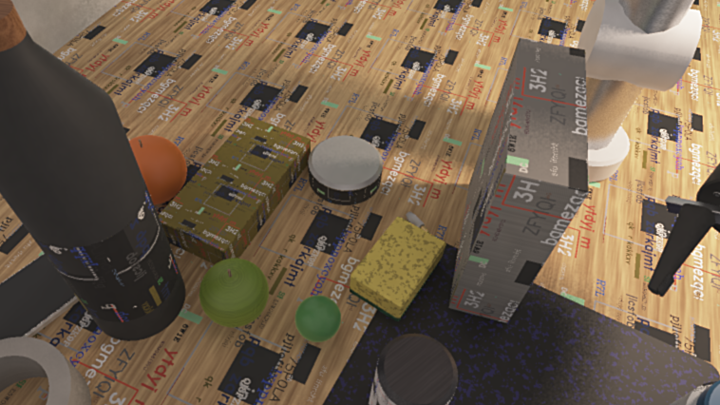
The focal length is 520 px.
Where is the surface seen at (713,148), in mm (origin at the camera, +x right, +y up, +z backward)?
(452, 69, -692)

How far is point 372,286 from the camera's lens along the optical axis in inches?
19.45

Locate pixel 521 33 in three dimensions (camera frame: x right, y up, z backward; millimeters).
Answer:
(253, 264, -834)

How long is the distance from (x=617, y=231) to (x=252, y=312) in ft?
1.347

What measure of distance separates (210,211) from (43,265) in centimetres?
17.4

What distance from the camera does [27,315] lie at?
1.570ft

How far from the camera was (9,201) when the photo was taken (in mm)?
326

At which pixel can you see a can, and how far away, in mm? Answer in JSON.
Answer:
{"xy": [409, 390], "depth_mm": 333}

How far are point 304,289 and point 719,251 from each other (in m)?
0.453

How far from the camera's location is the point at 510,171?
369 millimetres

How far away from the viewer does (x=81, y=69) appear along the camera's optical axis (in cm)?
71.8

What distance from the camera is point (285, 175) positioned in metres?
0.576

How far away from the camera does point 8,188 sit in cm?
31.1

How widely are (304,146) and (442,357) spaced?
1.058 ft

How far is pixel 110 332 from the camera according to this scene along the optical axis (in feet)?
1.535

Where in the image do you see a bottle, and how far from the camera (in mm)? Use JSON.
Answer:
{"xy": [67, 173], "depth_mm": 310}
